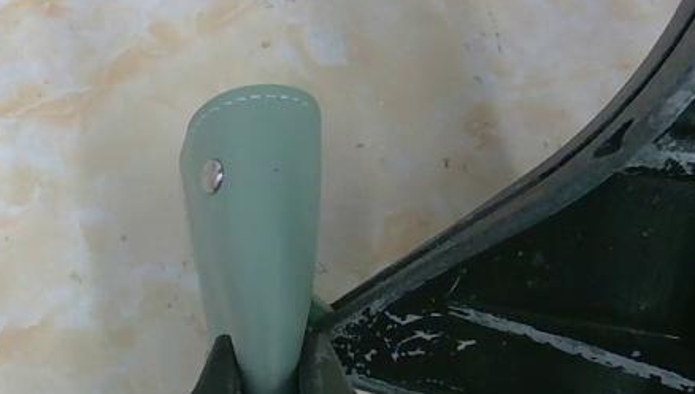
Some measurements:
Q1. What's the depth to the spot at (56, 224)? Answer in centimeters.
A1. About 18.6 cm from the camera.

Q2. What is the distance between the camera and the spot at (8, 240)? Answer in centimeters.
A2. The spot at (8, 240) sits about 18.2 cm away.

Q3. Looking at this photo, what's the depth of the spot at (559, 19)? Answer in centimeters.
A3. Depth: 24.9 cm.

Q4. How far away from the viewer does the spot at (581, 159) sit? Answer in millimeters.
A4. 126 mm from the camera.

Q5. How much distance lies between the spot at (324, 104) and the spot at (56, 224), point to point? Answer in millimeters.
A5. Roughly 89 mm in a straight line.

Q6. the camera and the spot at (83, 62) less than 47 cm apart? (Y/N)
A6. Y

